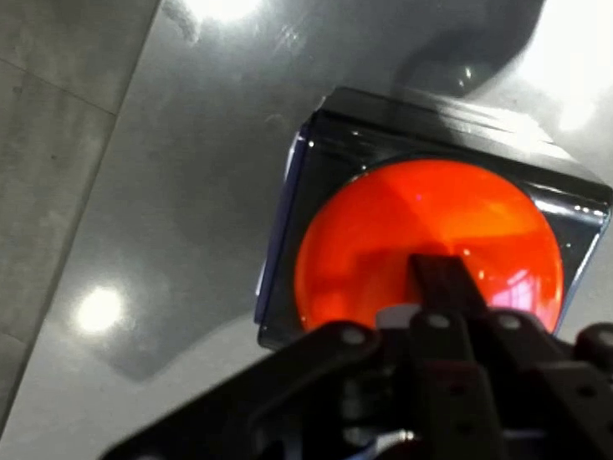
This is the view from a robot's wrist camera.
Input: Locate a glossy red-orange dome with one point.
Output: column 422, row 208
